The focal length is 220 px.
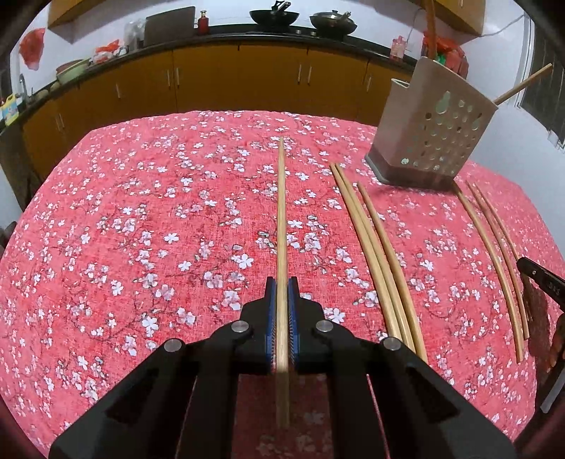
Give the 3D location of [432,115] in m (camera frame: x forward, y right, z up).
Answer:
(0.147, 0.141, 0.107)

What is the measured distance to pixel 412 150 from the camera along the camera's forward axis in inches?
7.19

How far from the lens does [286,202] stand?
7.02 inches

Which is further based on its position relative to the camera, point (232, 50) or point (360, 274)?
point (232, 50)

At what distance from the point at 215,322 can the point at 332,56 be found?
135.2 cm

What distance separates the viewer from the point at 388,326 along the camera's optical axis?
0.381 feet

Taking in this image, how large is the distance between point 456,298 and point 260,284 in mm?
159

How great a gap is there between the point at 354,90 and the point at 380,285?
137.1 centimetres

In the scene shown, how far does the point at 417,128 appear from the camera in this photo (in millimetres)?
161

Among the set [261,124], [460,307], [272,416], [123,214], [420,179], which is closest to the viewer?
[272,416]

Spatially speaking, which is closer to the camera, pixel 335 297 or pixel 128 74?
pixel 335 297

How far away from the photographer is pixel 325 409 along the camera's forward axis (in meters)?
0.085

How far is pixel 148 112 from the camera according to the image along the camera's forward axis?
3.415 feet

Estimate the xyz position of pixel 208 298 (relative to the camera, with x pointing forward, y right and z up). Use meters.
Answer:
(0.120, -0.044, -0.041)

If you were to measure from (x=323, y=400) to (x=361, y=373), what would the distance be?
62 mm

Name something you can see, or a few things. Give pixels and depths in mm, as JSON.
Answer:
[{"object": "beige perforated utensil holder", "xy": [432, 132], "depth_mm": 164}, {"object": "red floral tablecloth", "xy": [141, 230], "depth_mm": 145}, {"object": "wooden chopstick", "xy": [281, 219], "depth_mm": 157}]

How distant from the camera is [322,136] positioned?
26.2cm

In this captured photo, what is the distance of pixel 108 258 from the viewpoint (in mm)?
125
